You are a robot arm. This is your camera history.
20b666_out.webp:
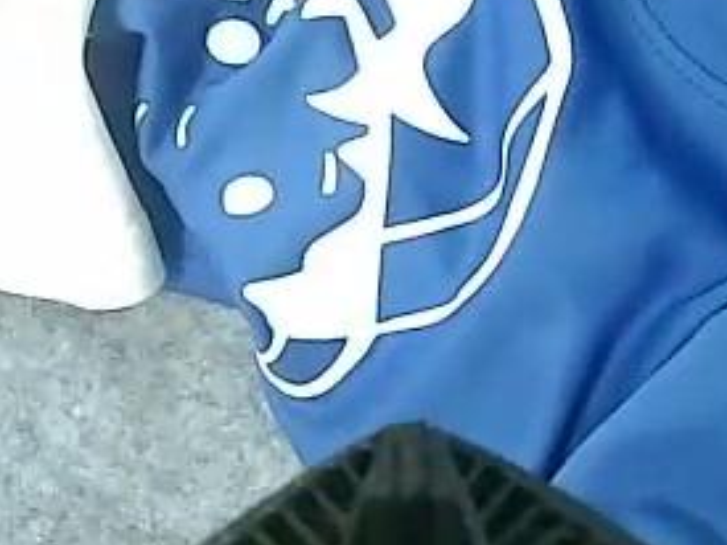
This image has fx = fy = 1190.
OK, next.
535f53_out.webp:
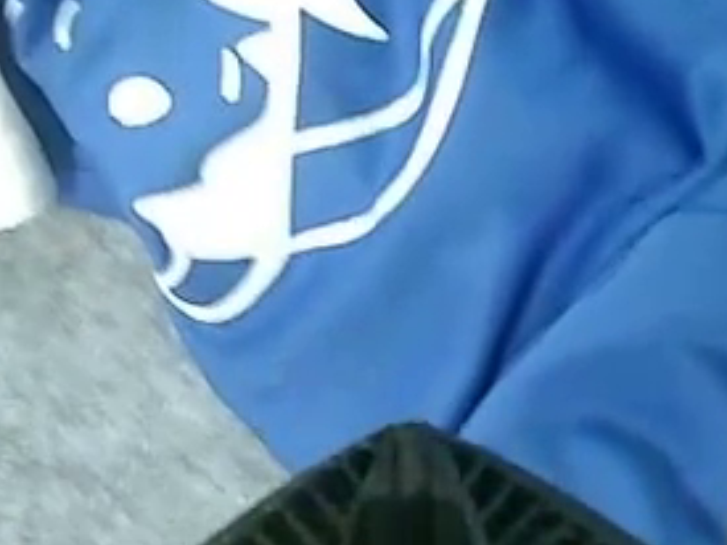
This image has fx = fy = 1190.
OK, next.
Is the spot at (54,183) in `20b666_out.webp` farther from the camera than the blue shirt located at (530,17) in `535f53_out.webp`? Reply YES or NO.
YES

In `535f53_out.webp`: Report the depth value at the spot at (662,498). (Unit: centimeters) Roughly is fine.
23 cm

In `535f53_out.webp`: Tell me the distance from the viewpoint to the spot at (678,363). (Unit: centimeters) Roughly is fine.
23 cm

